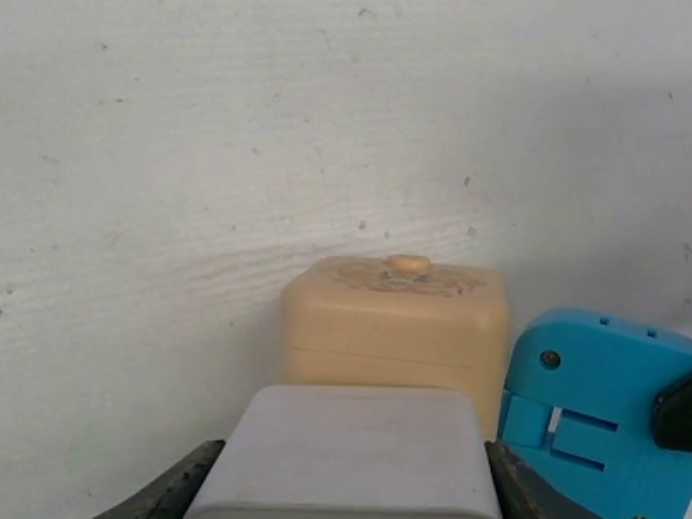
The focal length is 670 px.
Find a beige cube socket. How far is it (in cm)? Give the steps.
Location: (398, 320)
Opposite edges: (282, 313), (508, 358)
Apparent span = sqrt((508 - 282)^2 + (358 - 313)^2) = 230 px
Actual span ≈ 5.5 cm
Depth = focal length * actual span / apparent span = 670 * 5.5 / 230 = 16.0 cm
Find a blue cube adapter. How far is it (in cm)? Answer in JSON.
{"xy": [588, 376], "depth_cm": 18.1}
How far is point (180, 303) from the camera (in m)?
0.216
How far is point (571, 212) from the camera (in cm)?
26.0
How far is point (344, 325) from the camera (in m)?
0.156
